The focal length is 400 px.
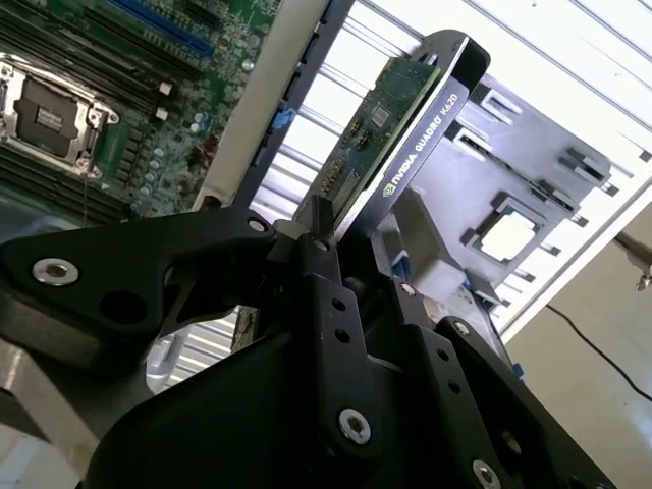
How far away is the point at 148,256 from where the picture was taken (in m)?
0.078

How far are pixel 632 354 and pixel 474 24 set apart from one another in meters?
1.921

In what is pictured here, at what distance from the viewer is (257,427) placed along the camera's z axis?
63 millimetres

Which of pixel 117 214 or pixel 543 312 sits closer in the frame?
pixel 117 214

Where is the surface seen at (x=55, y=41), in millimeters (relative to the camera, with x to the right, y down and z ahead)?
(-208, -156, 308)

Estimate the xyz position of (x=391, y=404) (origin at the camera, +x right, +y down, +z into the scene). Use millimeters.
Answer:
(13, 32, 79)

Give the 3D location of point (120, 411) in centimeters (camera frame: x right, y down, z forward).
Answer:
(-3.2, 2.6, 6.2)

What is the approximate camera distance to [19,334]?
0.061 meters

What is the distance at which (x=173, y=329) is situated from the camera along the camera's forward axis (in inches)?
3.60

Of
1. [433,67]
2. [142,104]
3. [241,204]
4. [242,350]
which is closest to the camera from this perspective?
[242,350]

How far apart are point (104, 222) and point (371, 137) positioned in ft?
1.104

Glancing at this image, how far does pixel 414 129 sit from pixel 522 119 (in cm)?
28.5

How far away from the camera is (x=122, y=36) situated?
1.006ft

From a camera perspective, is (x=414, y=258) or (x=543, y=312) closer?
(x=414, y=258)

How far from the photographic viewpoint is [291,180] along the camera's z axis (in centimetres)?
38.8

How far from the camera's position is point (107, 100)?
329 millimetres

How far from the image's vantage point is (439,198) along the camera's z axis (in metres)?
0.391

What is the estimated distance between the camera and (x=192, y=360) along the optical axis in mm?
494

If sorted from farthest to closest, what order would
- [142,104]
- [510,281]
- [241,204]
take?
[510,281]
[241,204]
[142,104]

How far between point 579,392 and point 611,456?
58.0 centimetres

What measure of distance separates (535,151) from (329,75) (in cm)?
20.0

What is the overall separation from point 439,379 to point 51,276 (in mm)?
73

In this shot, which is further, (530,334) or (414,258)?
(530,334)
